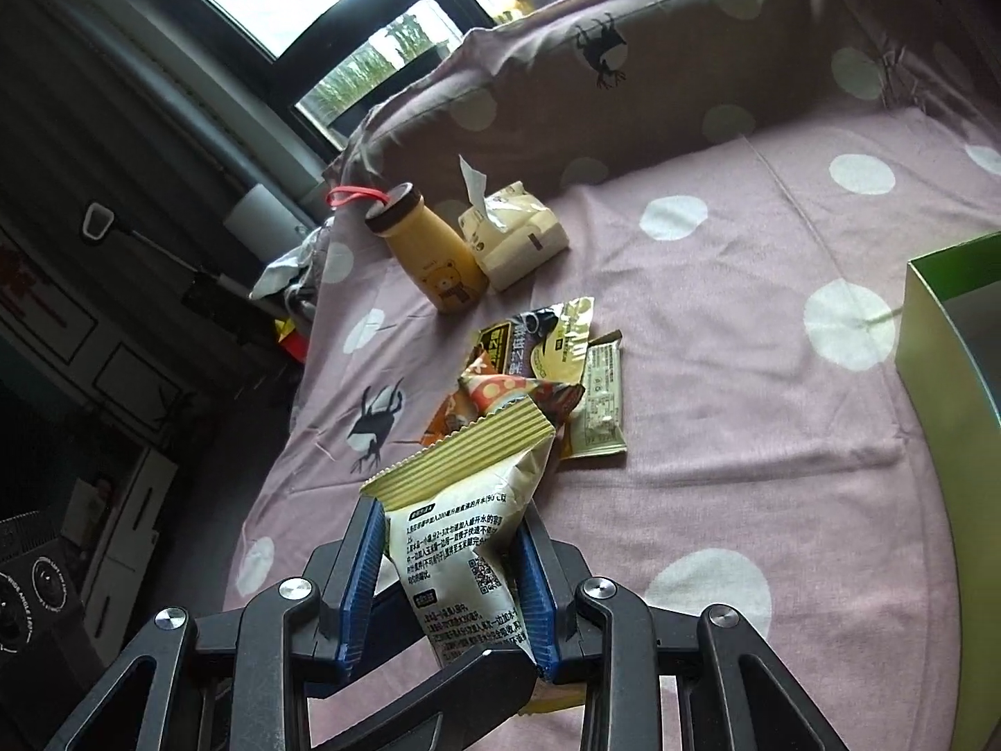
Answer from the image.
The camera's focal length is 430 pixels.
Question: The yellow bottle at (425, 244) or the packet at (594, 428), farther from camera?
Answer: Between the yellow bottle at (425, 244) and the packet at (594, 428), the object deeper in the scene is the yellow bottle.

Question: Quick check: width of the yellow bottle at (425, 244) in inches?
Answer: From the image, the width of the yellow bottle at (425, 244) is estimated at 2.5 in.

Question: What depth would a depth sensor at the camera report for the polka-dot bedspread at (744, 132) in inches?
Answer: The polka-dot bedspread at (744, 132) lies at roughly 12.0 in from the camera.

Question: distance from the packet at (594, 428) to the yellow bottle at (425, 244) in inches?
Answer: Between the packet at (594, 428) and the yellow bottle at (425, 244), the distance is 9.8 in.

